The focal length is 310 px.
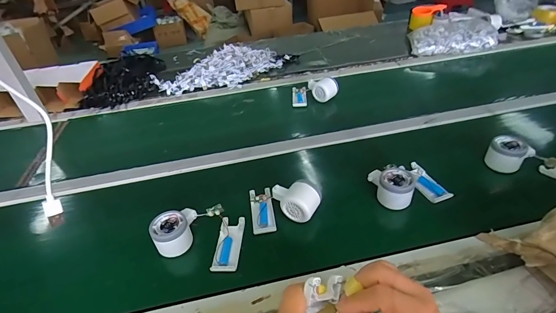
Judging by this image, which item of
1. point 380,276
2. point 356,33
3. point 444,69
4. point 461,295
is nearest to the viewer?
point 380,276

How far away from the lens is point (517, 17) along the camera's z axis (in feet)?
3.915

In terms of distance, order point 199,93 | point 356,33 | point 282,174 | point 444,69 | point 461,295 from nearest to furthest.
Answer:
1. point 461,295
2. point 282,174
3. point 199,93
4. point 444,69
5. point 356,33

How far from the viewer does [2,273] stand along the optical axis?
638 millimetres

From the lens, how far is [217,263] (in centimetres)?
48.4

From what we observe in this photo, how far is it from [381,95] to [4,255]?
3.180 feet

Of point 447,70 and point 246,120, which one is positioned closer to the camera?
point 246,120

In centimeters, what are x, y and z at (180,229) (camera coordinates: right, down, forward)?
(-15.5, 11.5, 49.9)

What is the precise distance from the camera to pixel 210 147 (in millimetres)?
890

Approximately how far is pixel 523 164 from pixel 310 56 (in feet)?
2.400

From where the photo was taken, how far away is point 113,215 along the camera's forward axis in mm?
795

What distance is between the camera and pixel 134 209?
2.677ft

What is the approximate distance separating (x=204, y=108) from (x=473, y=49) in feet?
2.851

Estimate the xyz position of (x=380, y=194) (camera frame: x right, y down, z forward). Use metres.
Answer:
(0.183, 0.068, 0.562)

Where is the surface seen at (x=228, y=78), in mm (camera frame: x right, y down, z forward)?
(-155, -242, 980)

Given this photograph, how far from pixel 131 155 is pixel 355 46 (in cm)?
85.5

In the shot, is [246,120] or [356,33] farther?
[356,33]

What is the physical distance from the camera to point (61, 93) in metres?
0.955

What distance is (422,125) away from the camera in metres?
0.745

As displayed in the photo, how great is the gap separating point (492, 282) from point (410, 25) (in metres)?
1.141

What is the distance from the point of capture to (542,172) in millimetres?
591

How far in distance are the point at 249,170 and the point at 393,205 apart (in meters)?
0.414

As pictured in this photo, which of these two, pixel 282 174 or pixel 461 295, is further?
pixel 282 174
